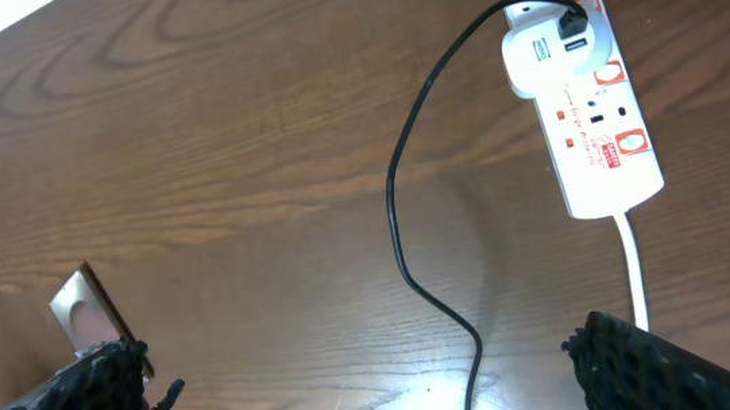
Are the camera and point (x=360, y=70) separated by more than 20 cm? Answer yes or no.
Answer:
Yes
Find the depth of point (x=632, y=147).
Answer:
~33.1 cm
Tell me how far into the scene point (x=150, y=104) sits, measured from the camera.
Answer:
~49.0 cm
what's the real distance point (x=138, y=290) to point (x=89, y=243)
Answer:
~9.3 cm
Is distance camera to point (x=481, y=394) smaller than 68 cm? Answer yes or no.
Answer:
Yes
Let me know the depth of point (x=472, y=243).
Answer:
~38.4 cm
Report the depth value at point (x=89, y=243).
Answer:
~51.8 cm
